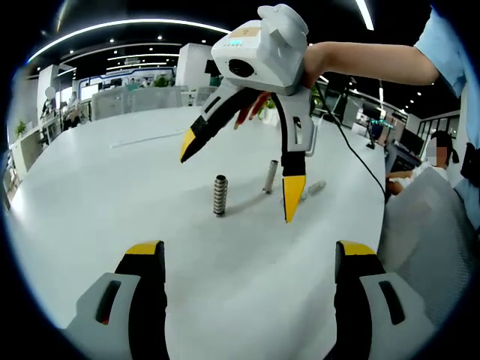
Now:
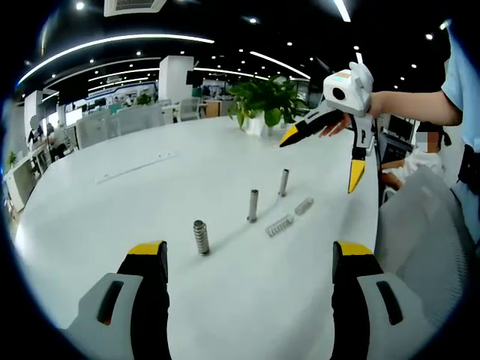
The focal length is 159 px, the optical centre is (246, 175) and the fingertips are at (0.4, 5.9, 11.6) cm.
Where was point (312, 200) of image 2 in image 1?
[324, 183]
